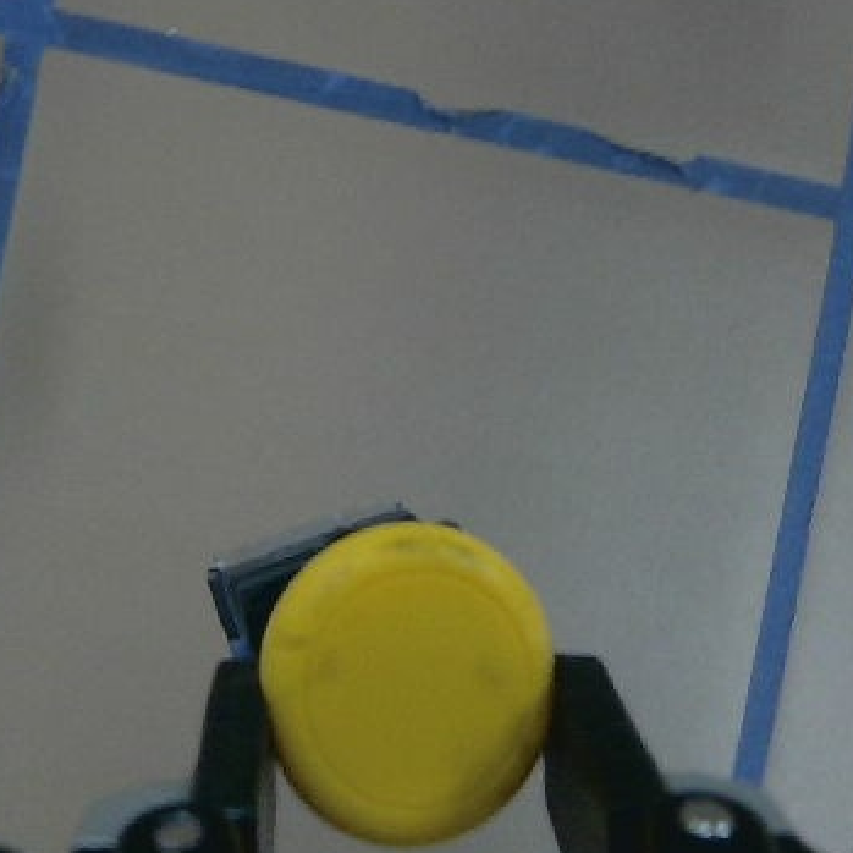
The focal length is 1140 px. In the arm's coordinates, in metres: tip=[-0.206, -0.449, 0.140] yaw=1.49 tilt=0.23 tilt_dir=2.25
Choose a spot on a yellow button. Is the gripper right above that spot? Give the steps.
Yellow button: pixel (406, 680)
Spot straight below the gripper: (406, 726)
Offset right in the image ≈ -0.004 m
Offset up in the image ≈ 0.011 m
Image right, in the arm's axes = (cos(yaw), sin(yaw)) = (cos(1.49), sin(1.49)) = (0.081, 0.997)
Image up, in the arm's axes = (-sin(yaw), cos(yaw)) = (-0.997, 0.081)
Move = offset right × image right + offset up × image up = -0.004 × (0.081, 0.997) + 0.011 × (-0.997, 0.081) = (-0.011, -0.003) m
Target = tip + move = (-0.206, -0.449) + (-0.011, -0.003) = (-0.217, -0.452) m
Length of the move = √((-0.011)² + (-0.003)²) = 0.011 m
Lined up (within 0.02 m)? 0.011 < 0.02, so yes
